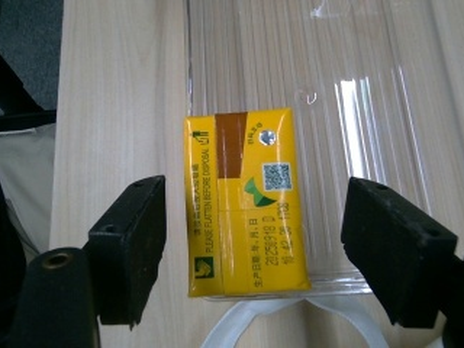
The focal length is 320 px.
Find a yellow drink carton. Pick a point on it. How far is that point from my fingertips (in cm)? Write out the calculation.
Where the fingertips would meet: at (249, 192), depth ≈ 11.2 cm
Yellow drink carton: at (247, 202), depth ≈ 10.6 cm
Forward = object depth − fingertip depth = 10.6 − 11.2 = -0.6 cm
Right of the fingertips ≈ -0.1 cm
Down from the fingertips ≈ 0.3 cm
Distance = √(forward² + right² + down²) = √((-0.6)² + (-0.1)² + 0.3²) = 0.7 cm
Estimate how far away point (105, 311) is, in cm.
7.0
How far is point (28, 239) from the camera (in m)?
0.322
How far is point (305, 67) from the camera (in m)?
0.245
